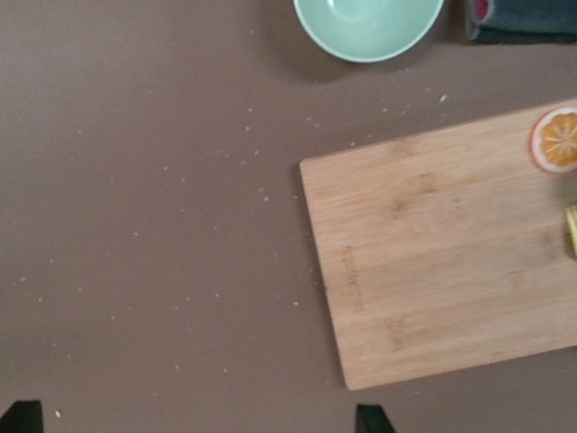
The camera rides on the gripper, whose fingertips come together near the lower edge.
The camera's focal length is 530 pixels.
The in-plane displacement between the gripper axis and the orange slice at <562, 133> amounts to 11.9 inches to the right and 4.1 inches up.
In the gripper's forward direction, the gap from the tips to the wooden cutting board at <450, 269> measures 13.2 inches.
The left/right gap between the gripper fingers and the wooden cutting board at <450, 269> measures 8.4 inches to the right.
